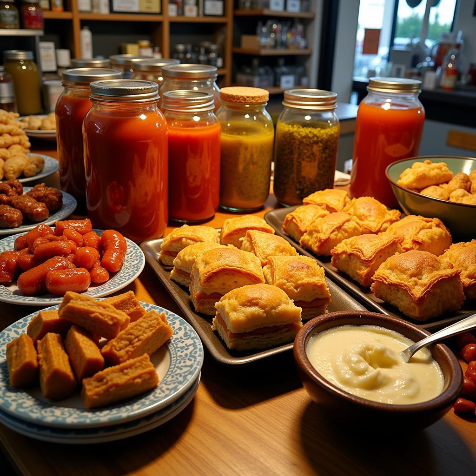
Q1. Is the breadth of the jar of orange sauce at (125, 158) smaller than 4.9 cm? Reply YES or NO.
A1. NO

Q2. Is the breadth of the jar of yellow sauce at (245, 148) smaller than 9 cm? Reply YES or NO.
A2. YES

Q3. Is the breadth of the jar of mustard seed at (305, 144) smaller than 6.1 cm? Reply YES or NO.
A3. NO

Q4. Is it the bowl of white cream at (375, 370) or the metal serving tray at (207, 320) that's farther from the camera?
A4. the metal serving tray

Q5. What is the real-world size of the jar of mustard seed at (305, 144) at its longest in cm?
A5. 16.8 cm

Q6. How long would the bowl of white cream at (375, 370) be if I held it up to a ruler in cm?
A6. 15.4 cm

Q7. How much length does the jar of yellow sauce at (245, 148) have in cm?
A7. 17.5 cm

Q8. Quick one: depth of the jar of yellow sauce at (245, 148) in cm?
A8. 106.8 cm

